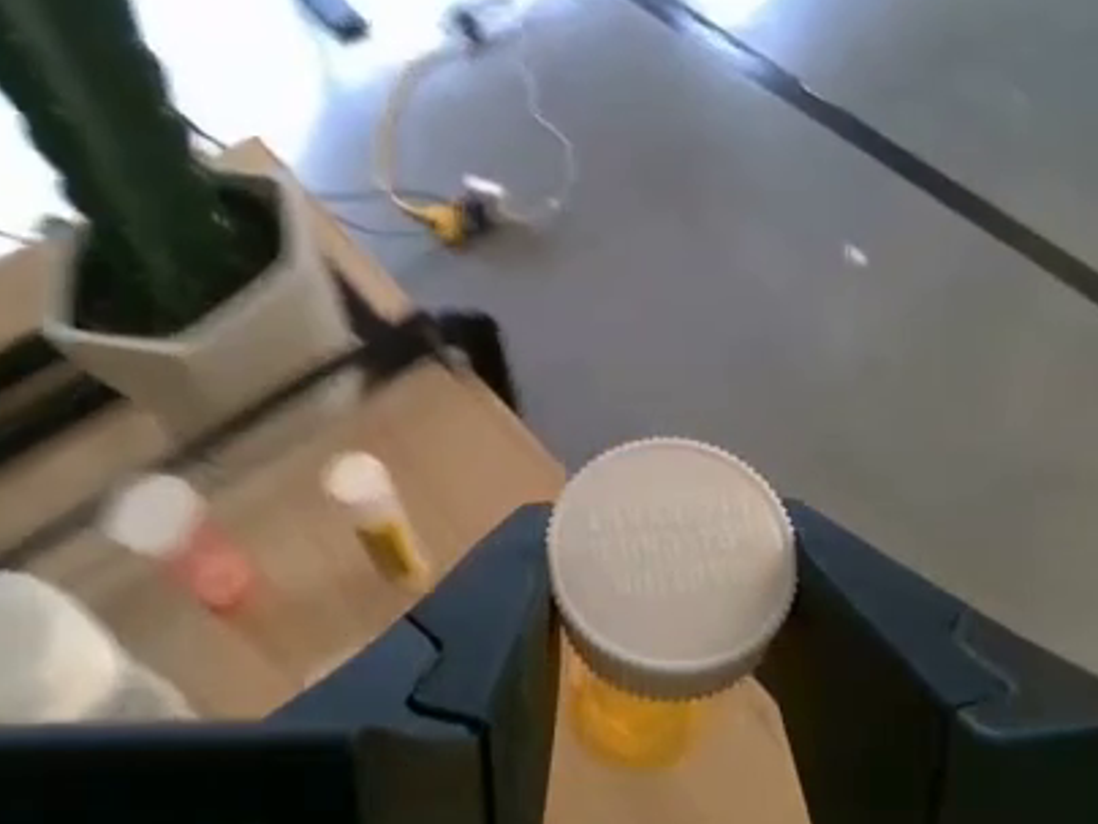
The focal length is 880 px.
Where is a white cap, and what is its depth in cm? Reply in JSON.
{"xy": [669, 534], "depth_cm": 9.0}
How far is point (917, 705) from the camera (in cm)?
6.5
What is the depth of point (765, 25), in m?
2.189
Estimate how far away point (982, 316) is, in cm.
163.6
